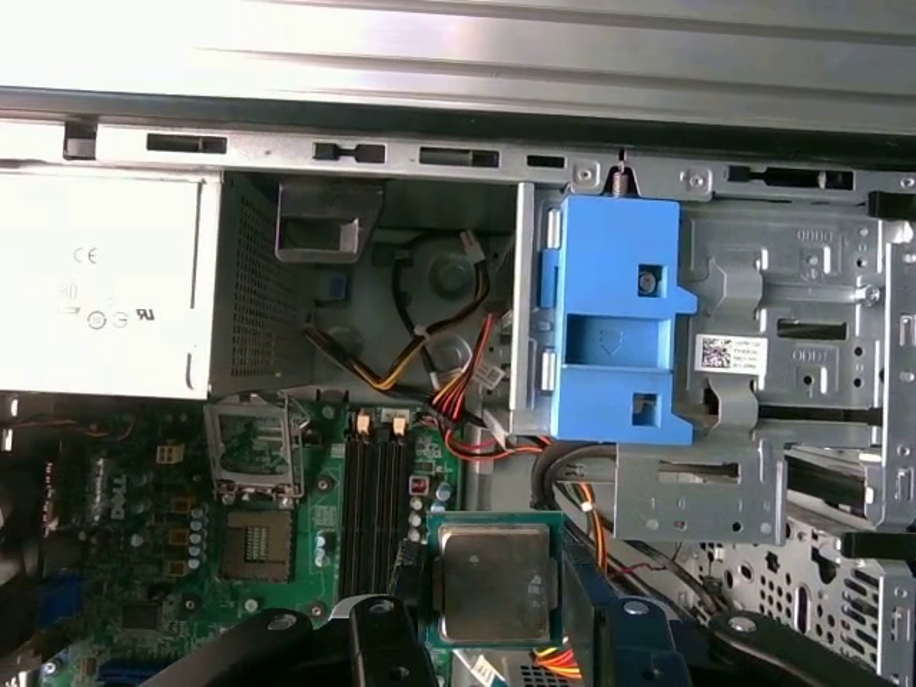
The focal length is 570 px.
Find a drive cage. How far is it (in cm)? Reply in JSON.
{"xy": [773, 431], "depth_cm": 19.6}
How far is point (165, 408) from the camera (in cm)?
33.1
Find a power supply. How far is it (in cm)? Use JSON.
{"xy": [100, 286], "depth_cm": 19.6}
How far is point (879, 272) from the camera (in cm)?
19.7
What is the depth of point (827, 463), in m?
0.230
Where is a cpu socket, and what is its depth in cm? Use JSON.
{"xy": [255, 455], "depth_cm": 33.3}
